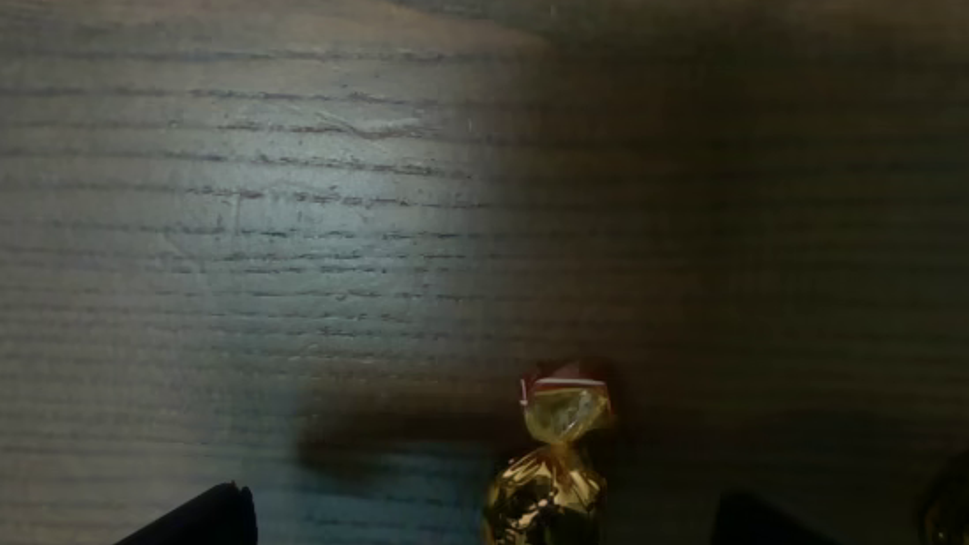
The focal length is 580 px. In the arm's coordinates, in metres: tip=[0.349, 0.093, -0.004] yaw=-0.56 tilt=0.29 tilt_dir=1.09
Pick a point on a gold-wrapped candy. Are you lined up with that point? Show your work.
Gold-wrapped candy: pixel (548, 491)
Going straight down, the gripper lands at: (492, 491)
Gap right in the picture ≈ 0.010 m
Gap up in the picture ≈ 0.001 m
Picture right, in the arm's axes = (cos(yaw), sin(yaw)) = (cos(-0.56), sin(-0.56)) = (0.847, -0.531)
Picture up, in the arm's axes = (-sin(yaw), cos(yaw)) = (0.531, 0.847)
Move = gap right × picture right + gap up × picture up = 0.010 × (0.847, -0.531) + 0.001 × (0.531, 0.847) = (0.009, -0.004) m
New position = tip + move = (0.349, 0.093) + (0.009, -0.004) = (0.358, 0.089) m
Distance to move = √(0.009² + (-0.004)²) = 0.010 m
Lined up (within 0.02 m)? 0.010 < 0.02, so yes
